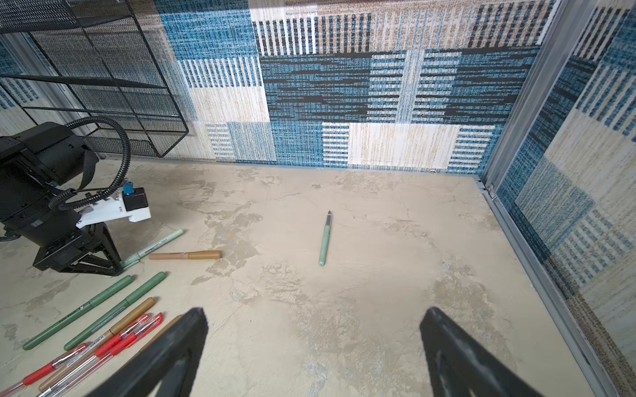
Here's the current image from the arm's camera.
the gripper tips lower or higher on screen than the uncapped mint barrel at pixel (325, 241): Lower.
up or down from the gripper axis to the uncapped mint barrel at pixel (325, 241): Down.
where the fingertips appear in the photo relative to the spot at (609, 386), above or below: Above.
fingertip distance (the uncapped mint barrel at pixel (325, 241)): 32.8 centimetres.
